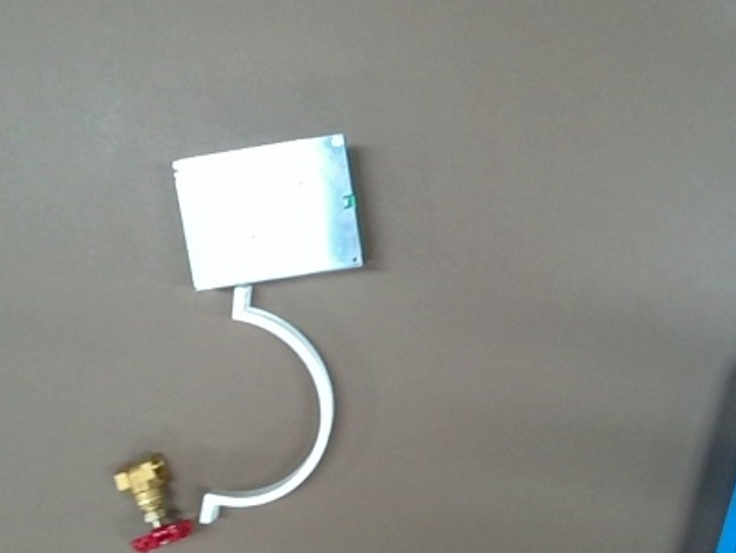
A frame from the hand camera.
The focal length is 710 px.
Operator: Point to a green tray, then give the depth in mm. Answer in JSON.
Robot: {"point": null, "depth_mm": null}
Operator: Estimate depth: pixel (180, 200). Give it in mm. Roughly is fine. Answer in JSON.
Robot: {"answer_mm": 537}
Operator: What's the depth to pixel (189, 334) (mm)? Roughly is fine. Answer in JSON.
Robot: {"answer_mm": 581}
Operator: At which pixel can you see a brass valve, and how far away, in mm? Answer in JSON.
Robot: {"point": [147, 484], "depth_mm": 570}
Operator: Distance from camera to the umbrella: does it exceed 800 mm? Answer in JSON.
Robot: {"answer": null}
